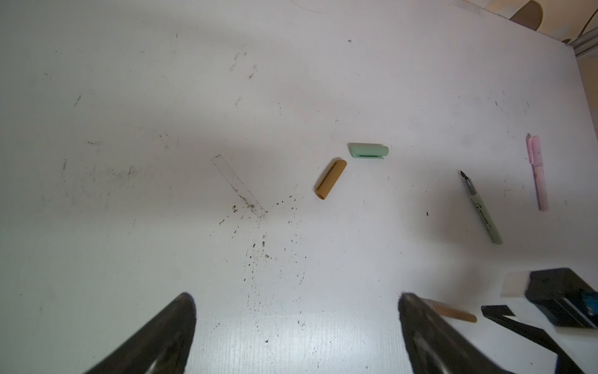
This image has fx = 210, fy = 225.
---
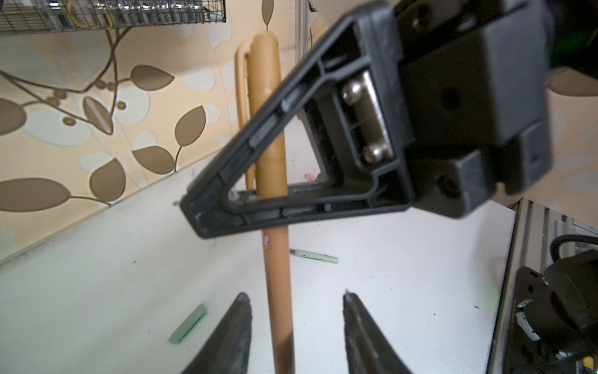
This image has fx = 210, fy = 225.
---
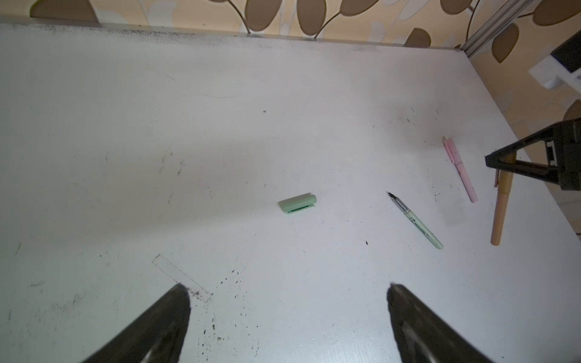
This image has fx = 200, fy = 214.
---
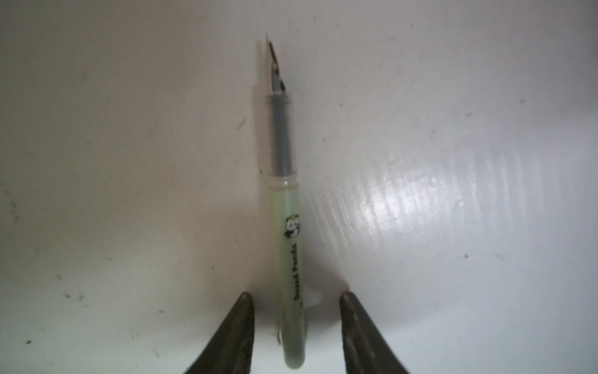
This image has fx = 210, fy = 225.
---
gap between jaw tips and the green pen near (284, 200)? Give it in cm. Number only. 4.8
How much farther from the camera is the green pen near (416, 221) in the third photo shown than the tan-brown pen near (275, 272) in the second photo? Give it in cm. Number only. 27.1
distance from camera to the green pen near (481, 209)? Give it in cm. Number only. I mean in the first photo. 33.1
